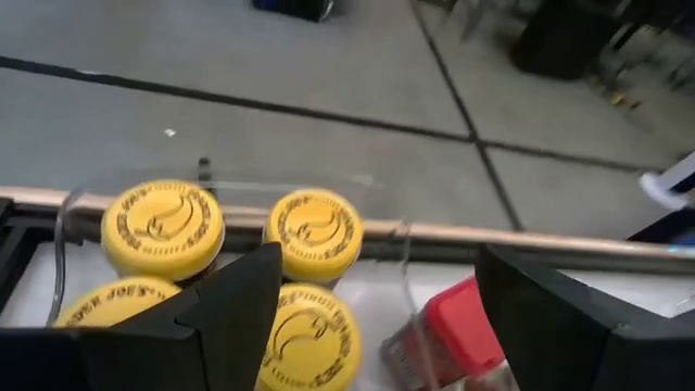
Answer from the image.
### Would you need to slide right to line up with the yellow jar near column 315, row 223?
no

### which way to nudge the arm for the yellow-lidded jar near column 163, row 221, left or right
left

